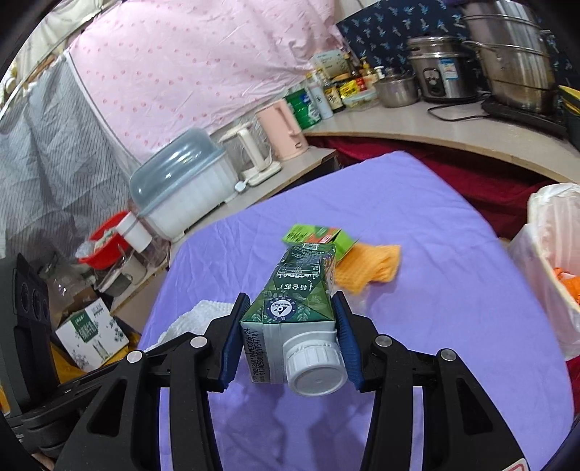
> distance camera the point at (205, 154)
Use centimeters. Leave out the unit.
73.3
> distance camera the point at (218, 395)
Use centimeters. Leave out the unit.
23.0
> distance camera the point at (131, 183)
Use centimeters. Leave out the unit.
66.7
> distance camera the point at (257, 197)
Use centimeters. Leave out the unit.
71.8
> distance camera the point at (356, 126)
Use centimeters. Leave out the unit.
67.2
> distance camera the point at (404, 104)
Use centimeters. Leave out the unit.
65.6
